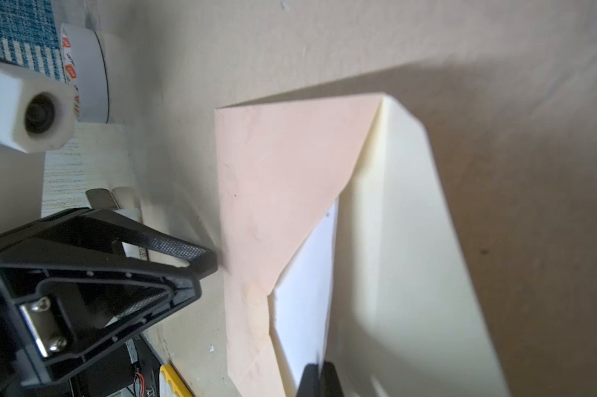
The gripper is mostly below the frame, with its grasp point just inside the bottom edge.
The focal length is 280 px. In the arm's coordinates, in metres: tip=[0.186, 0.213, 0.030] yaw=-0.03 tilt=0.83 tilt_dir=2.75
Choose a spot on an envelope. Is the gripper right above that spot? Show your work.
Envelope: at (313, 157)
Where the gripper would land: (345, 360)
Gap right in the picture ≈ -0.005 m
Gap up in the picture ≈ 0.071 m
Picture right, in the arm's axes = (cos(yaw), sin(yaw)) = (cos(-0.03), sin(-0.03)) = (1.000, -0.030)
Picture up, in the arm's axes = (-sin(yaw), cos(yaw)) = (0.030, 1.000)
Move = gap right × picture right + gap up × picture up = -0.005 × (1.000, -0.030) + 0.071 × (0.030, 1.000) = (-0.003, 0.071) m
Target = tip + move = (0.186, 0.213) + (-0.003, 0.071) = (0.183, 0.284) m
Length of the move = √((-0.003)² + 0.071²) = 0.071 m
Lined up (within 0.02 m)? 0.071 ≥ 0.02, so no
